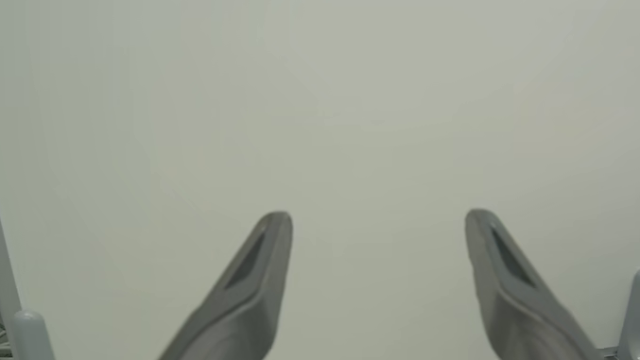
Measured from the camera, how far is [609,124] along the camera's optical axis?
62.5 centimetres

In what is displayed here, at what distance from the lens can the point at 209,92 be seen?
0.596 metres

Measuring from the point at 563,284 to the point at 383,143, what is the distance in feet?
1.298

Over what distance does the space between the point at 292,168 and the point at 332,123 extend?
0.265ft

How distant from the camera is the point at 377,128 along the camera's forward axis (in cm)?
61.6

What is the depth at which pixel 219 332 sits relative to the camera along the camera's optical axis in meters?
0.079

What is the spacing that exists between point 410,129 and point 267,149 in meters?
0.192

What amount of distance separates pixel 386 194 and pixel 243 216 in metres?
0.197

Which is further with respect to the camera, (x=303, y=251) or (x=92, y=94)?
(x=303, y=251)

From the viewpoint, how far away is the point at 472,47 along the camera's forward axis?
1.926 feet

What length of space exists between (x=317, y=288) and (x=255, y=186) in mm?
179

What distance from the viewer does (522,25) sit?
57.9 cm

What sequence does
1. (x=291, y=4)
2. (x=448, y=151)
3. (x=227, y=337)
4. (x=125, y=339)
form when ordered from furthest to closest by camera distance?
(x=125, y=339) > (x=448, y=151) > (x=291, y=4) > (x=227, y=337)

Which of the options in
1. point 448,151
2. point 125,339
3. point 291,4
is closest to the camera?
point 291,4

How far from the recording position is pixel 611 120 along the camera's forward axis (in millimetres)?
624

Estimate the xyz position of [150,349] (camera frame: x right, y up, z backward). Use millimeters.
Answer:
(-242, -246, -703)

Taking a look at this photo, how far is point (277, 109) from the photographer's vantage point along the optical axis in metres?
0.604

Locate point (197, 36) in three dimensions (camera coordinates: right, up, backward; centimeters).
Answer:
(-14.2, 17.0, -57.5)

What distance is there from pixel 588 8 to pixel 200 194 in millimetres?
573

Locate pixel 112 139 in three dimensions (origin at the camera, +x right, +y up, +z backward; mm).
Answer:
(-251, 50, -610)

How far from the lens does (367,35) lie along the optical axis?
58.0 cm

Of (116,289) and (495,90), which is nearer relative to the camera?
(495,90)

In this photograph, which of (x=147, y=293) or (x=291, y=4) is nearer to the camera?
(x=291, y=4)
